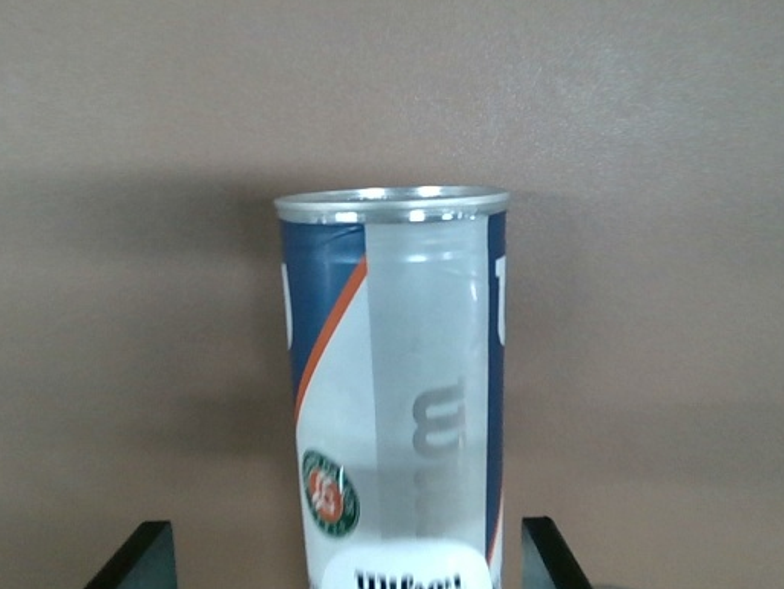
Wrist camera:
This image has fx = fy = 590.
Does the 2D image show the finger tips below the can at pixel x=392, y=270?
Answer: yep
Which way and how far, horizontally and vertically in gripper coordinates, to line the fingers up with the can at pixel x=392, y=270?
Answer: right 1.2 cm, up 7.2 cm
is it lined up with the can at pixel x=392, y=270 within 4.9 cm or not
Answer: nope
